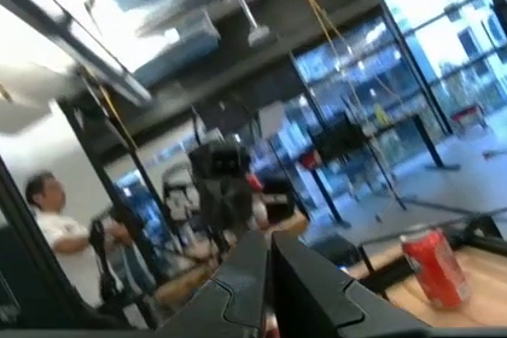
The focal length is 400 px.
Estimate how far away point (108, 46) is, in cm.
289.9
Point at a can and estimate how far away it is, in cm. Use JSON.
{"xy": [426, 249], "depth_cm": 49.9}
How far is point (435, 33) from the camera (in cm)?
388.2
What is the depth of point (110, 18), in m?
2.831
